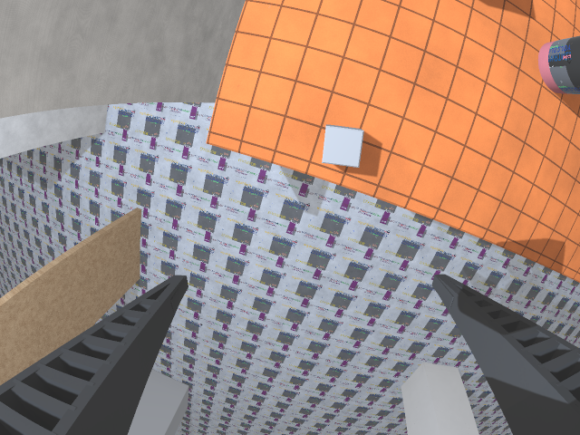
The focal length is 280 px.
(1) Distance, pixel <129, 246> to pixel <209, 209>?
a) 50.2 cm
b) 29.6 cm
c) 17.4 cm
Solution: a)
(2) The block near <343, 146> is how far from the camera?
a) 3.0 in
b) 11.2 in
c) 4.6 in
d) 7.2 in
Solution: d)
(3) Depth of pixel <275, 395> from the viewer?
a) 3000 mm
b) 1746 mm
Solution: b)
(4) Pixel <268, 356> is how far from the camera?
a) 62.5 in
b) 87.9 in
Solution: a)
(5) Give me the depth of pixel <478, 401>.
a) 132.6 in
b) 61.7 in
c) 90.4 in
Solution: b)
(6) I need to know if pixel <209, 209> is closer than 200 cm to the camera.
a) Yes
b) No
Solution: a)
